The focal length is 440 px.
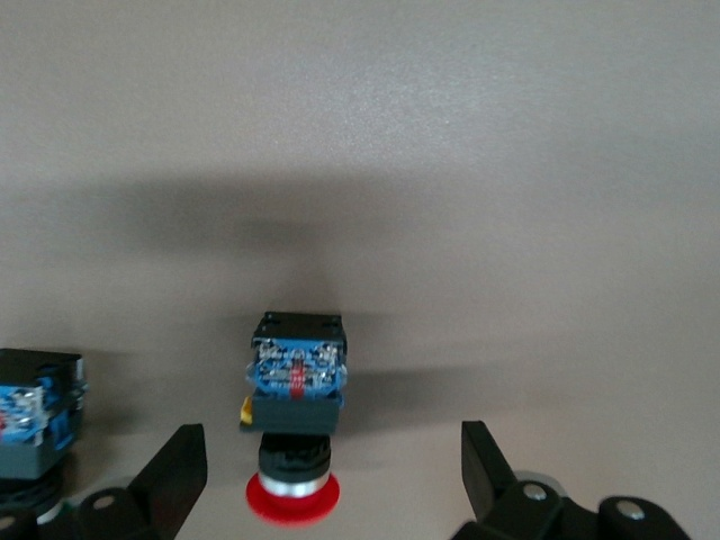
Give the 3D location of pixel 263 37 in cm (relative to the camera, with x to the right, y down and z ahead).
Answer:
(-3.4, -8.1, 15.0)

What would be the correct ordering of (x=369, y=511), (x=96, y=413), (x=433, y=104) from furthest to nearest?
(x=369, y=511) > (x=96, y=413) > (x=433, y=104)

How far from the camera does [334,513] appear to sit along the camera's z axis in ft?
0.67

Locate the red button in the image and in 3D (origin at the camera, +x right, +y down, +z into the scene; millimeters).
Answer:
(295, 417), at (-23, 50, 150)

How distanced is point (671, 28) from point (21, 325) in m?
0.27

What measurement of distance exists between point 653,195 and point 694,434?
0.12m

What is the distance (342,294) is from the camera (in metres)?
0.18

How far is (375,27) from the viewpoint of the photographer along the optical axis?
0.495 ft

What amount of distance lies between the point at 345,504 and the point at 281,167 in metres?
0.15

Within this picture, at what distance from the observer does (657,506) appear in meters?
0.10

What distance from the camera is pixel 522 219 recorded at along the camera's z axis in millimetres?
172

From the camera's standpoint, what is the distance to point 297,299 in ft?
0.58

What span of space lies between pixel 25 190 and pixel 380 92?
13.5 centimetres

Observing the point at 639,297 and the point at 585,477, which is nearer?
the point at 639,297

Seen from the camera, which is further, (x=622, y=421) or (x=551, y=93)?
(x=622, y=421)

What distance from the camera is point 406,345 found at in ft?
0.60

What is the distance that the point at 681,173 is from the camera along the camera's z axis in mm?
171

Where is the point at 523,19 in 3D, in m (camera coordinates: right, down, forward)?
(0.057, -0.090, 0.153)
